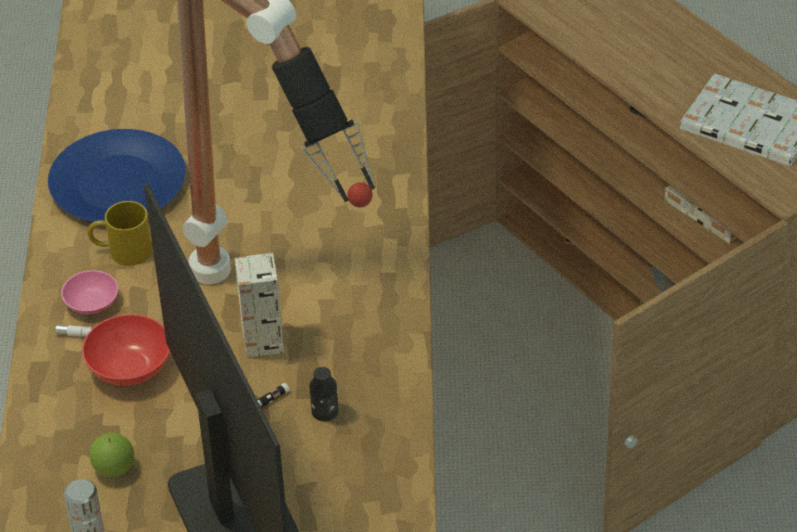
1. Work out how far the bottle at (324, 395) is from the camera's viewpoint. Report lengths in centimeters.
Somewhere near 413 centimetres.
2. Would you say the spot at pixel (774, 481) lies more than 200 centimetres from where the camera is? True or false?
true
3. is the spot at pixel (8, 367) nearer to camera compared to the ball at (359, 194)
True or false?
false
